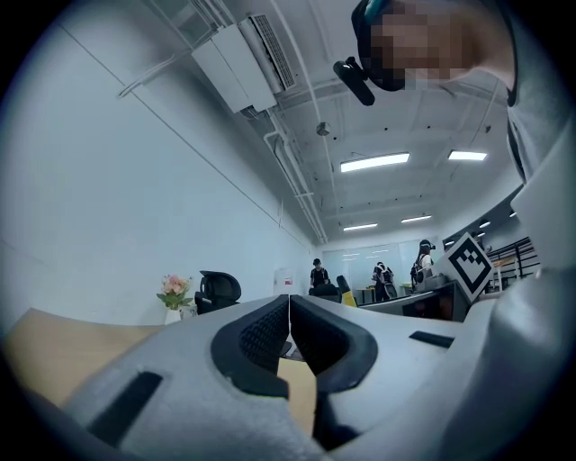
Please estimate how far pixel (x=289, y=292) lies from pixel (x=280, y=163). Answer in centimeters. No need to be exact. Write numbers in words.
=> One hundred ninety-five centimetres
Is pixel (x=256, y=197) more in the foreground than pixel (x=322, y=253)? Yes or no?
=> Yes
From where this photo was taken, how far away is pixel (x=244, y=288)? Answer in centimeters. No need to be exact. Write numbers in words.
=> One hundred forty-one centimetres
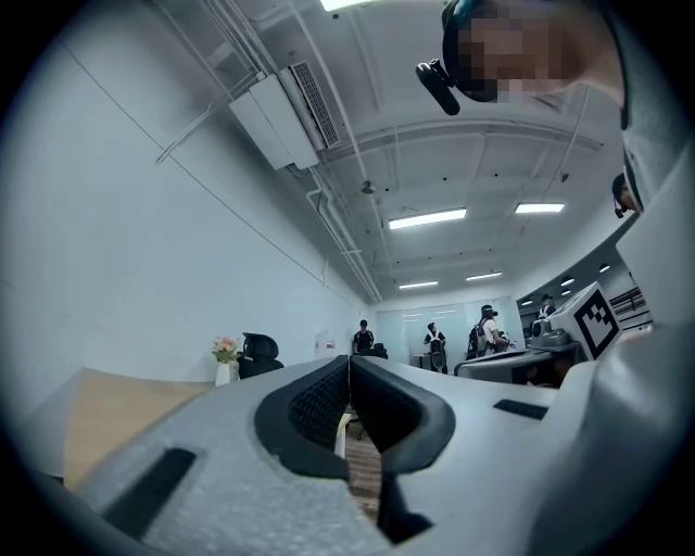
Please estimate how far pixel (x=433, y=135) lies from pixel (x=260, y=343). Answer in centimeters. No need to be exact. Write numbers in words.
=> Two hundred ninety-three centimetres
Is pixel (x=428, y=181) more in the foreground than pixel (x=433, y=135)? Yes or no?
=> No
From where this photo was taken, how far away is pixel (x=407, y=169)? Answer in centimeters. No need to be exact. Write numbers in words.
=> Two hundred thirty-four centimetres
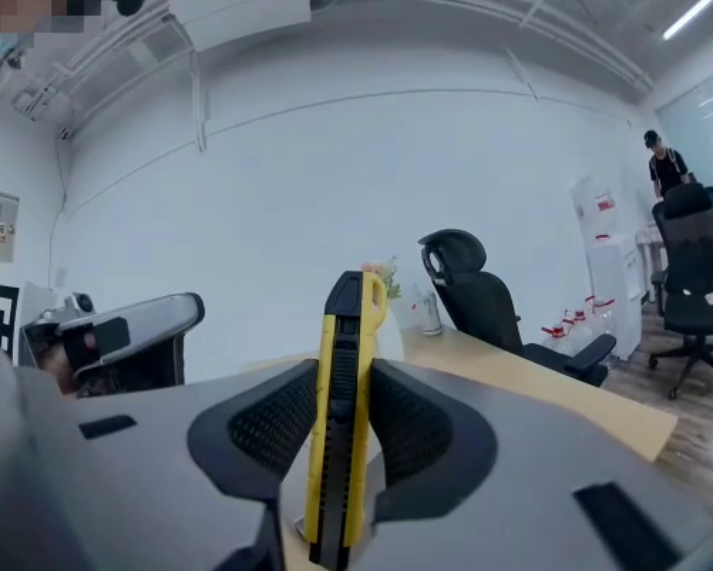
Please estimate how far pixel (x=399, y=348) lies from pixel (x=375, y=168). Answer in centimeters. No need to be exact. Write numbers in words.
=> Ninety-two centimetres
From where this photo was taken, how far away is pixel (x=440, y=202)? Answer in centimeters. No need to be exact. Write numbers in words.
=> One hundred eight centimetres
